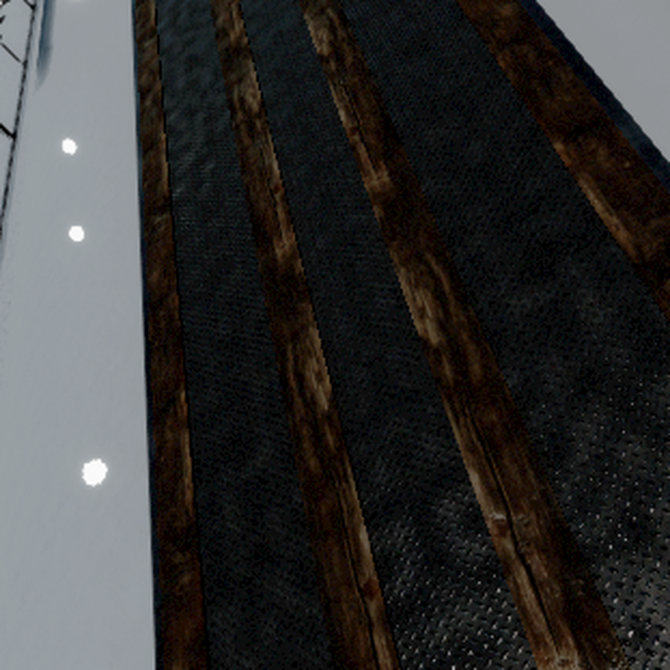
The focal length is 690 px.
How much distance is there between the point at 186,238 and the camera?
141 inches

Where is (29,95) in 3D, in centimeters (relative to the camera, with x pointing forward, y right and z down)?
(1125, -439, -331)

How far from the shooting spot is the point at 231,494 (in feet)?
7.99

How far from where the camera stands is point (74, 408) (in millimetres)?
6217

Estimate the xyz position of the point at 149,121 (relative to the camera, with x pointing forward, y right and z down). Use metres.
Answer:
(4.56, -1.09, -1.22)

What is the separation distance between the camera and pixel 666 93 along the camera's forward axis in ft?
14.6

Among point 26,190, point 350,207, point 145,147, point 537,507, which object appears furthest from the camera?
point 26,190

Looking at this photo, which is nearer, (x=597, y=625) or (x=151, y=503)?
(x=597, y=625)

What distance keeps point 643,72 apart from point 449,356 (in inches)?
135

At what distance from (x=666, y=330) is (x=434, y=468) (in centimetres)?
74

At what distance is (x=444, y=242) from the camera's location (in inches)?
97.5

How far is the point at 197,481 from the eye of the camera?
258cm

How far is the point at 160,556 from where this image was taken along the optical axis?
245 cm

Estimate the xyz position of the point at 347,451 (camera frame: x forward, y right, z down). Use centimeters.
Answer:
(221, 5, 39)

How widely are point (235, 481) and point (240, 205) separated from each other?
149 cm

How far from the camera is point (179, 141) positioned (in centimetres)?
421

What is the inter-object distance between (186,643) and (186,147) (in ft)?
9.21

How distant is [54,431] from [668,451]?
18.3ft

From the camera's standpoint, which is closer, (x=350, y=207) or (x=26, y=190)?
(x=350, y=207)

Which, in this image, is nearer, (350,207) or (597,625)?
(597,625)

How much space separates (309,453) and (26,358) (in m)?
5.54

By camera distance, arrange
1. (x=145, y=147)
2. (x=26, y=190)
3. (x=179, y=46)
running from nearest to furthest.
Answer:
1. (x=145, y=147)
2. (x=179, y=46)
3. (x=26, y=190)

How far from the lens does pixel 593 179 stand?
223cm
